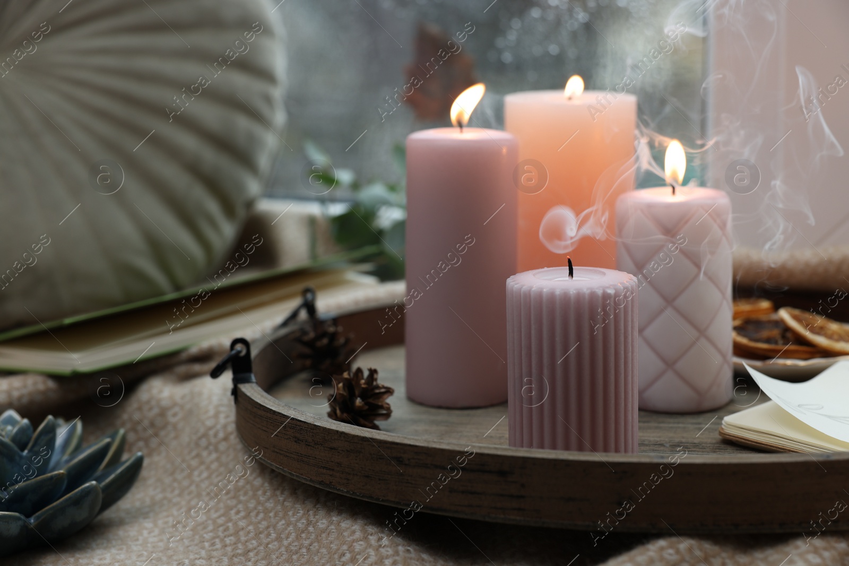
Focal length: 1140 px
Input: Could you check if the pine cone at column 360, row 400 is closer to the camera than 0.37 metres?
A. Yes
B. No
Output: B
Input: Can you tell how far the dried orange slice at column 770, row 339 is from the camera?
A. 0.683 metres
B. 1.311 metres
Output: A
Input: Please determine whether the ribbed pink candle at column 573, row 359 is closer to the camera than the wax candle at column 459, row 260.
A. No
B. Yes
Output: B
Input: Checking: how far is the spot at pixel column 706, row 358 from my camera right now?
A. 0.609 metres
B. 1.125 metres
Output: A
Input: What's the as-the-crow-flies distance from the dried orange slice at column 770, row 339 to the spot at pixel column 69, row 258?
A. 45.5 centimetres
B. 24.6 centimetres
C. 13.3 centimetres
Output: A
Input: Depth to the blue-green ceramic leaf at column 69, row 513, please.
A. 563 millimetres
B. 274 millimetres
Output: A
